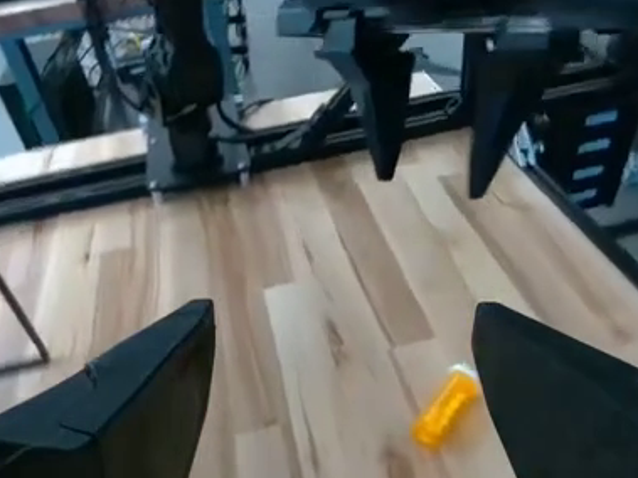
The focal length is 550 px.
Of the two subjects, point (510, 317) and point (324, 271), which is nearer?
point (510, 317)

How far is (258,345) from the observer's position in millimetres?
471

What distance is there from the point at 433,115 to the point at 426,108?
1.8 centimetres

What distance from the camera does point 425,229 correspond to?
22.18 inches

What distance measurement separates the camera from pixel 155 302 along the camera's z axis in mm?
524

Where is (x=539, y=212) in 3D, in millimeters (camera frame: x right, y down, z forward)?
(227, -27, 565)

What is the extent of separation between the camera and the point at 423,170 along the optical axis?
25.34 inches

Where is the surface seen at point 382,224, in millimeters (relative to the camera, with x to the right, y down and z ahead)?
(67, -15, 578)

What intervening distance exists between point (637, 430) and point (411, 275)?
0.455 m

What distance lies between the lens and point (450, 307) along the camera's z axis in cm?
48.2

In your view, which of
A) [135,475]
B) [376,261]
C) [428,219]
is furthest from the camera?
[428,219]

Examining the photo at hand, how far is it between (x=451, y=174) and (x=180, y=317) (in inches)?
22.62

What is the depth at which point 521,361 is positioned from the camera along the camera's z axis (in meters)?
0.089

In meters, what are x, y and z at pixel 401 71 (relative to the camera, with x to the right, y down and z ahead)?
(0.041, -0.085, 0.275)

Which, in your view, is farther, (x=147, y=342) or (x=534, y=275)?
(x=534, y=275)

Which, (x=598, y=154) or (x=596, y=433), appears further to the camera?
(x=598, y=154)

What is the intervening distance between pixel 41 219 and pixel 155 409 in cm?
65.8

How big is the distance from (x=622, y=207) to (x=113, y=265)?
172.3 cm

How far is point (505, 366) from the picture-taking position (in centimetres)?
9.4

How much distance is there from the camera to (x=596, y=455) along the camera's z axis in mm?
72

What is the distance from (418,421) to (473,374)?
5.3 cm

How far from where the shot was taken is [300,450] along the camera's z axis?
39.4cm

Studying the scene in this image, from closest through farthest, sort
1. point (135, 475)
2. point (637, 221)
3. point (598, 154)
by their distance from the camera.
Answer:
point (135, 475), point (598, 154), point (637, 221)
